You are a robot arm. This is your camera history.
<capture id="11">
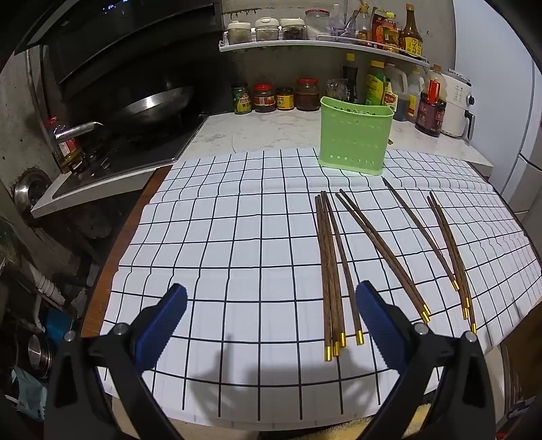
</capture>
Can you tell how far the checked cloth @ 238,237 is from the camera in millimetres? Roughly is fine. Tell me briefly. Around 292 mm.
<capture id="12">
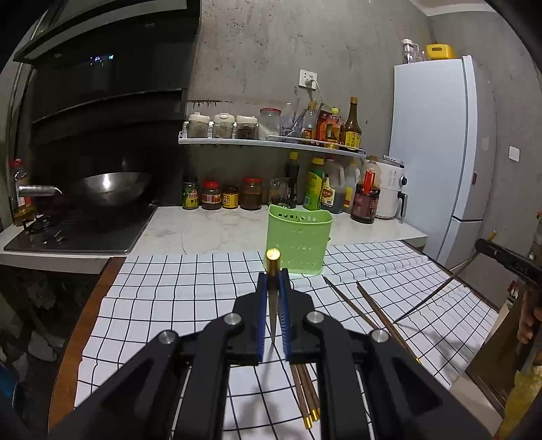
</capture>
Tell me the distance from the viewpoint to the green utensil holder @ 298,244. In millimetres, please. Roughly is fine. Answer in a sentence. The camera is 445 mm from the green utensil holder @ 298,244.
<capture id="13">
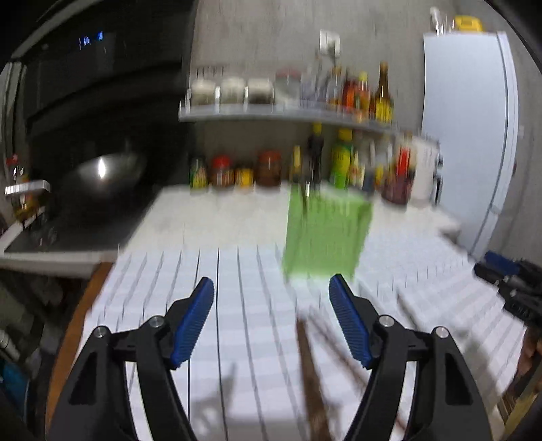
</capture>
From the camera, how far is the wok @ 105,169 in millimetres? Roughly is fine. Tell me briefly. Looks like 561 mm.
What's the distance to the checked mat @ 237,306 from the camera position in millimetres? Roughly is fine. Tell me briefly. Maybe 295 mm.
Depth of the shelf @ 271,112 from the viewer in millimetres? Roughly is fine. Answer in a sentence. It's roughly 554 mm from the lens.
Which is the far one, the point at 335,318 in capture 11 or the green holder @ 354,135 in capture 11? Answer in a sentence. That's the green holder @ 354,135 in capture 11.
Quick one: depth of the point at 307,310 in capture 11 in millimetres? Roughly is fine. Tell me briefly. 213 mm from the camera.
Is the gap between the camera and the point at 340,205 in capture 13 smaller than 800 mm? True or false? true
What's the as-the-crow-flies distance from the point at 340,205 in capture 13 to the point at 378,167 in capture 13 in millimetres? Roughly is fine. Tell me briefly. Estimated: 516 mm.
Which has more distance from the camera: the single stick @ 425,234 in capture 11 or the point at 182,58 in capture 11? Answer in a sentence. The point at 182,58 in capture 11 is further.
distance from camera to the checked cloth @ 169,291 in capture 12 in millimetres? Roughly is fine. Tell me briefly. Somewhere near 351 mm.
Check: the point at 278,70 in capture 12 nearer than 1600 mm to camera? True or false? true
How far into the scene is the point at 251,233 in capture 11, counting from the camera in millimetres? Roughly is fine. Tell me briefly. Depth: 294 mm.
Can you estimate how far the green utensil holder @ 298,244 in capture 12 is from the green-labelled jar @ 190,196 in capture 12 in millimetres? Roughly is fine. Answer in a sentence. I get 537 mm.
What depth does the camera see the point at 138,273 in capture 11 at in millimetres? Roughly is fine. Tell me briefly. About 255 mm.
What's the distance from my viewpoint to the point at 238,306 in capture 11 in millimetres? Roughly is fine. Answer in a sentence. Its depth is about 220 mm.
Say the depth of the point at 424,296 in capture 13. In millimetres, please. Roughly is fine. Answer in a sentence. It's roughly 307 mm from the lens.
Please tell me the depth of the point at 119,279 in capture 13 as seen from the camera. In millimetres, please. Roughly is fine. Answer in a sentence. It's about 311 mm away.
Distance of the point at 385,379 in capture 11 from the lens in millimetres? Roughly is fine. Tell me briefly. Roughly 147 mm.
